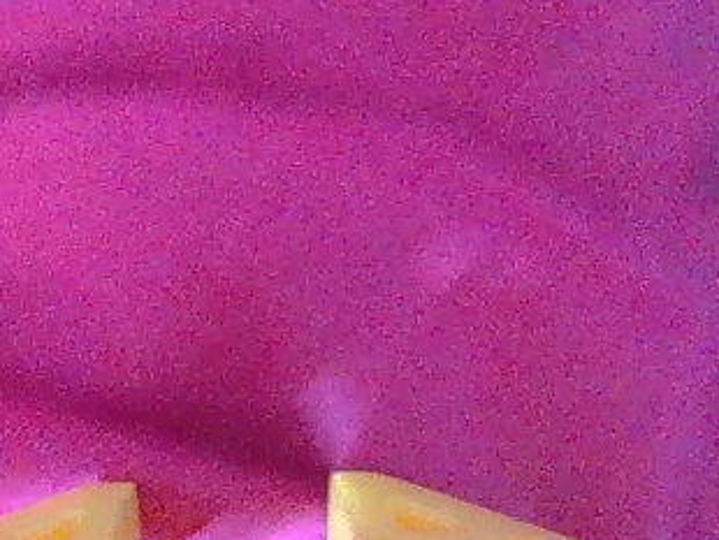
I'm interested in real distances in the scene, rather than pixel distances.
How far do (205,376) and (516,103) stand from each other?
4.7cm

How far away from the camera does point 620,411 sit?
108mm

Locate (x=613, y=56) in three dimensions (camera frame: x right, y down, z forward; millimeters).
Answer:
(26, -22, 96)

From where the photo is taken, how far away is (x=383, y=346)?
107mm

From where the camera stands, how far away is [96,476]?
110 millimetres

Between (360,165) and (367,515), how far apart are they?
0.127 ft

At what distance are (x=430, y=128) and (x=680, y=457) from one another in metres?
0.05

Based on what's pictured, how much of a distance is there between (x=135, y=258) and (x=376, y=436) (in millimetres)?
35

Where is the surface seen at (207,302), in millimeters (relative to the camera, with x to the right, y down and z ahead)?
(-18, 4, 106)

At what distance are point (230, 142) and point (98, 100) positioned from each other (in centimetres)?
1.7

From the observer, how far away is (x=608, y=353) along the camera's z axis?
0.349 ft

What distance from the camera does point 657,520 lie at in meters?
0.11

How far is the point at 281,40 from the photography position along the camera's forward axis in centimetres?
9.9

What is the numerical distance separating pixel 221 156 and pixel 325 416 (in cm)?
3.3

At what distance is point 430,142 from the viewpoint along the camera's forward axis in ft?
0.33

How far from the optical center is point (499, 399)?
108 millimetres

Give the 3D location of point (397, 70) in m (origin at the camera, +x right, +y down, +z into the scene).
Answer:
(0.004, -0.022, 0.099)

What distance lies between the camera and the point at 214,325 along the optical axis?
106mm
